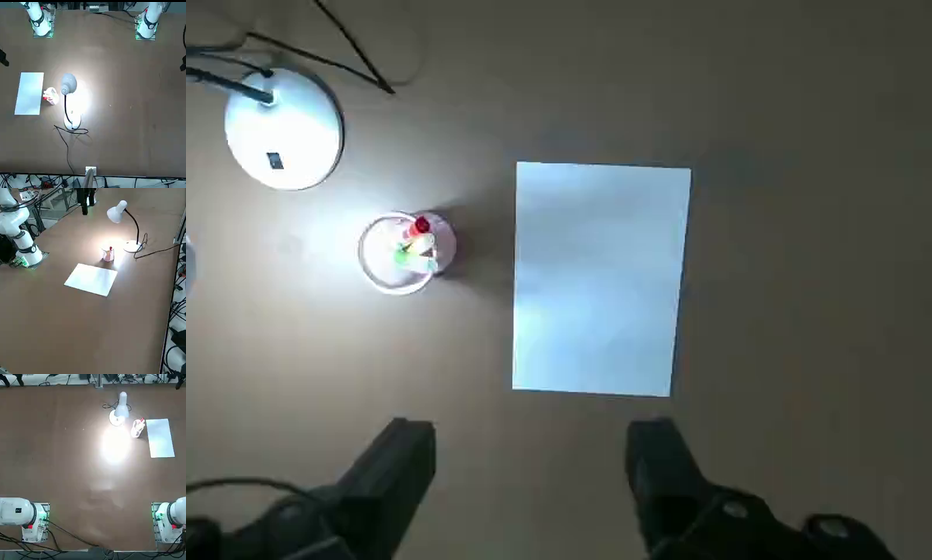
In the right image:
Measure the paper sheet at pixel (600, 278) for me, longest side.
29.9 cm.
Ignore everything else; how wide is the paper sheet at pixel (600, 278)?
21.2 cm.
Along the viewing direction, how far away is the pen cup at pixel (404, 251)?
52.7 cm.
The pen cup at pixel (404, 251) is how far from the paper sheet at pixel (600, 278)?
24.0 cm.
